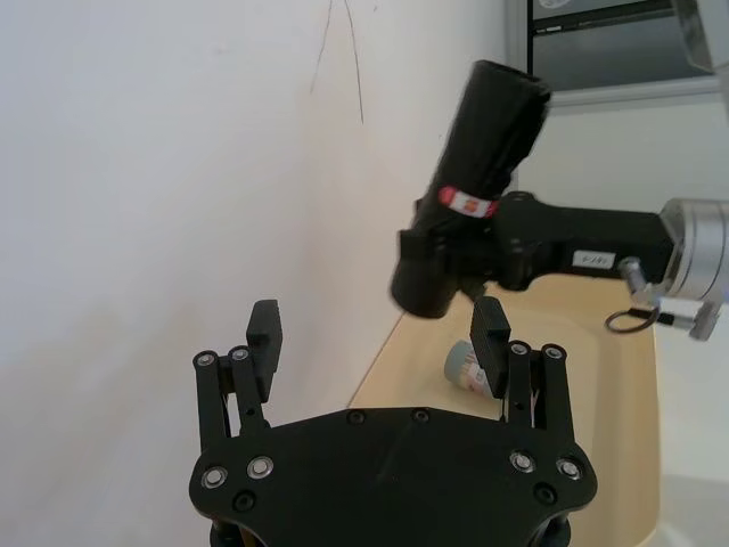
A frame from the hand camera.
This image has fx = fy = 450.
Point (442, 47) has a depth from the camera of 67.9 cm.
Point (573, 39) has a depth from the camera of 116.8 cm.
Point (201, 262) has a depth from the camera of 27.0 cm.
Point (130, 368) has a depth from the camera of 22.6 cm.
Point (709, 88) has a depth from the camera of 75.8 cm.
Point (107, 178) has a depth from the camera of 20.7 cm.
